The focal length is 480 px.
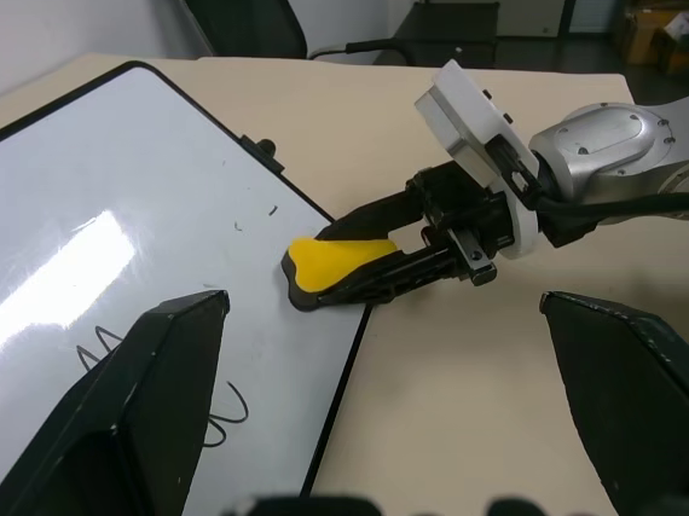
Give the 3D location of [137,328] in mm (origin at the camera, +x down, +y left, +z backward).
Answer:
(11, 33, -75)

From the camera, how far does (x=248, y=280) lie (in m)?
0.25

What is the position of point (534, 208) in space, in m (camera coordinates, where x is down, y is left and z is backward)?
(-0.023, -0.090, -0.225)

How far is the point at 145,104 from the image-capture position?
0.26 meters

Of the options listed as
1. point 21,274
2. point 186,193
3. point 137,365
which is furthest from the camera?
point 186,193

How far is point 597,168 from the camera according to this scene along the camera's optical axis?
9.26 inches

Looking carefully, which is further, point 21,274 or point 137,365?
point 21,274

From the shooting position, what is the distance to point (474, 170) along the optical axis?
0.24 m

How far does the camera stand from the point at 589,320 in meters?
0.09

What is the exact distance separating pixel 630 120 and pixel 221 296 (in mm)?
238

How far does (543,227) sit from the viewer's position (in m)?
0.26

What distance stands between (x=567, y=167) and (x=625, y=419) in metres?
0.19

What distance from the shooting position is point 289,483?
0.21 metres

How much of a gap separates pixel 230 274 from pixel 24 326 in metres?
0.09

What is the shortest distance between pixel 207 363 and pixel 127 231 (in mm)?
153

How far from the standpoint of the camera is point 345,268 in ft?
0.87

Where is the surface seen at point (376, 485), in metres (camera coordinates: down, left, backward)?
(0.108, -0.015, -0.224)

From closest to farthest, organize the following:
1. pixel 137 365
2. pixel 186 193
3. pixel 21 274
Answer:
pixel 137 365, pixel 21 274, pixel 186 193

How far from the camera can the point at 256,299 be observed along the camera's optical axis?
0.25m

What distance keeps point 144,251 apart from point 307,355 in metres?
0.10

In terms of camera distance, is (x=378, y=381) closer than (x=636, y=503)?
No

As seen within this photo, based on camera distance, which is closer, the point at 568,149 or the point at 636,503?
the point at 636,503

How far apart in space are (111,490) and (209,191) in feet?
0.72
